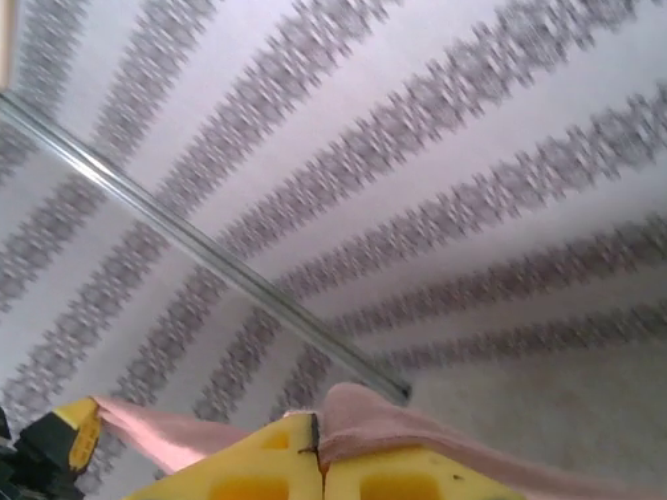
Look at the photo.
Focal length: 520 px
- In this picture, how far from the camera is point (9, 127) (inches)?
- That's 33.5 inches.
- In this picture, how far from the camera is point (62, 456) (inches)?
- That's 19.0 inches.
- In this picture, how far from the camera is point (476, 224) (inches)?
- That's 25.9 inches.
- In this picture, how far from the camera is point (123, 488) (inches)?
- That's 31.4 inches.
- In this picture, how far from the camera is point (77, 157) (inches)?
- That's 34.9 inches.
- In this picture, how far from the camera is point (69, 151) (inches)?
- That's 34.8 inches.
